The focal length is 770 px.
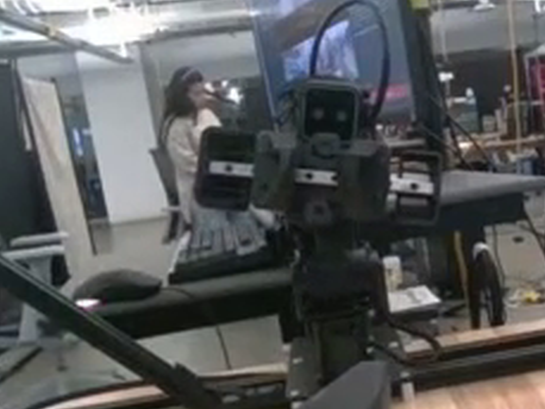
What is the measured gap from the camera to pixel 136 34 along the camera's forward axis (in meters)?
4.798

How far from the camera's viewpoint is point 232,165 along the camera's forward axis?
0.611m

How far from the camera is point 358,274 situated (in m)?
0.658

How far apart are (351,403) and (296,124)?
534mm

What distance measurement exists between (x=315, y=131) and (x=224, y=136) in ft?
0.222

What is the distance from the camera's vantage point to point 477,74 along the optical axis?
4495mm

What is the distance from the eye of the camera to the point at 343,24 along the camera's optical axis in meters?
0.885

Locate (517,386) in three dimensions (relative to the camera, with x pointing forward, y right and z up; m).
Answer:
(0.614, 0.202, -0.151)

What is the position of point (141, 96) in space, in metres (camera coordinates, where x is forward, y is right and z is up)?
(4.861, -0.729, 0.623)

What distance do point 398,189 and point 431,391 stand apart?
0.175 meters

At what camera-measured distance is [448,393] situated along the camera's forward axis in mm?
624

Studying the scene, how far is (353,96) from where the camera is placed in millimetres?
611

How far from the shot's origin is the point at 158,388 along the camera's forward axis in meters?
0.695

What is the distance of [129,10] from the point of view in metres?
4.779

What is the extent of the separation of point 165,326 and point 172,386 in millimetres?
216

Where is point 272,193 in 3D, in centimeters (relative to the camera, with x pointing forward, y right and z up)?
(58.0, 0.2, 0.7)
